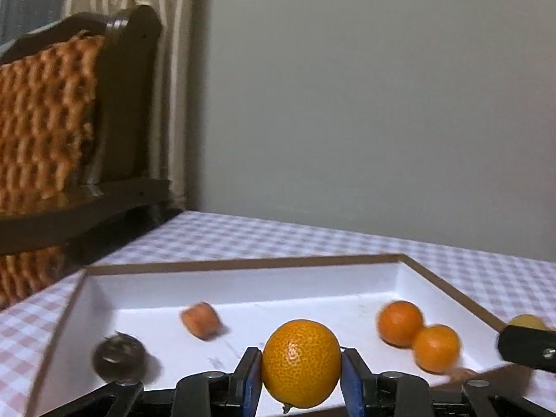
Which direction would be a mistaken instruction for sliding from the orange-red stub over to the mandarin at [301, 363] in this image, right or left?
left
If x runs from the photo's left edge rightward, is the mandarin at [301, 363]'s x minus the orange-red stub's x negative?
no
